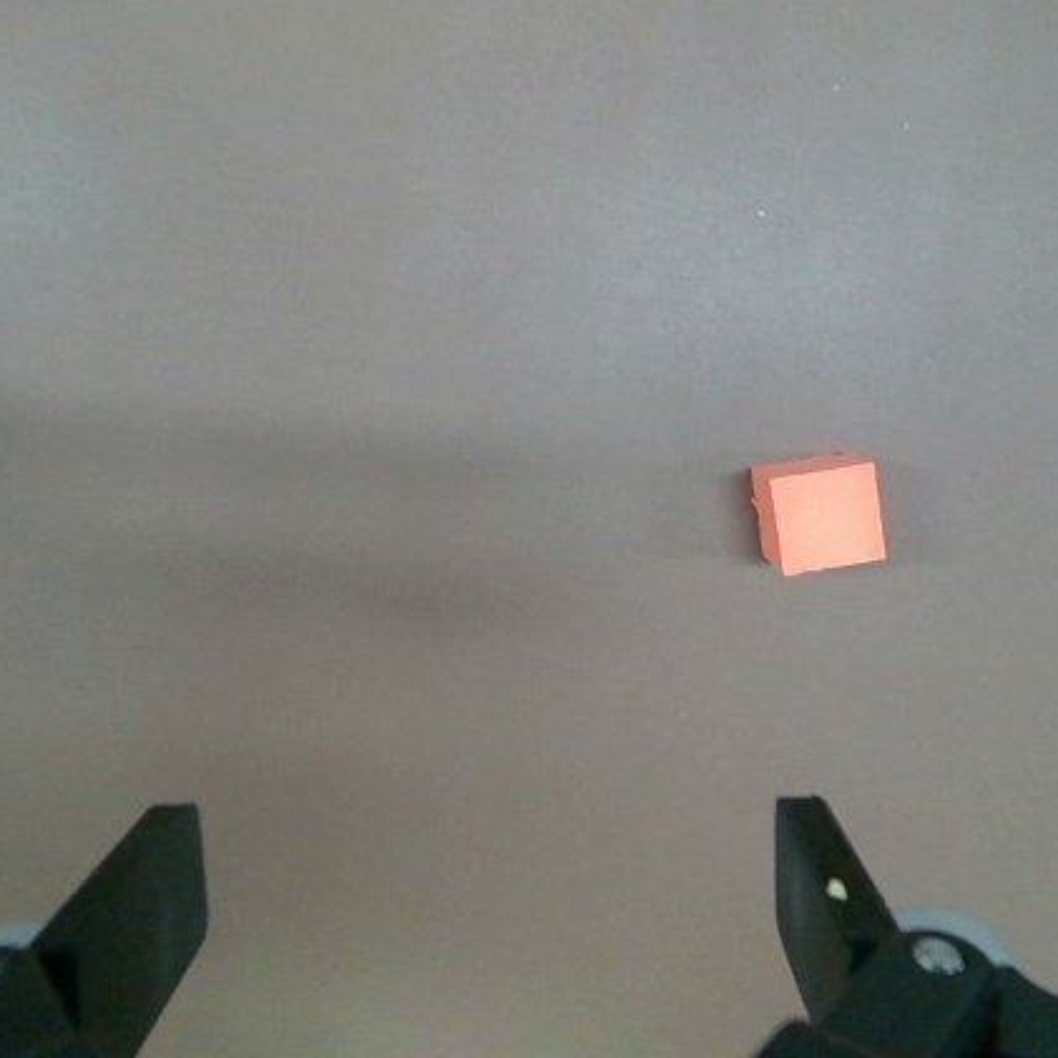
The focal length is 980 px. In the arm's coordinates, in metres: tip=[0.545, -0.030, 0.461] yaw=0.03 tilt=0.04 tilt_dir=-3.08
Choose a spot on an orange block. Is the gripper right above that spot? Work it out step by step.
Orange block: at (820, 518)
Going straight down, the gripper lands at: (563, 467)
Error right in the image ≈ 0.150 m
Error up in the image ≈ -0.025 m
Image right, in the arm's axes = (cos(yaw), sin(yaw)) = (cos(0.03), sin(0.03)) = (1.000, 0.030)
Image up, in the arm's axes = (-sin(yaw), cos(yaw)) = (-0.030, 1.000)
Move = error right × image right + error up × image up = 0.150 × (1.000, 0.030) + (-0.025) × (-0.030, 1.000) = (0.151, -0.021) m
New position = tip + move = (0.545, -0.030) + (0.151, -0.021) = (0.696, -0.051) m
Distance to move = √(0.151² + (-0.021)²) = 0.152 m
Lined up (within 0.02 m)? 0.152 ≥ 0.02, so no
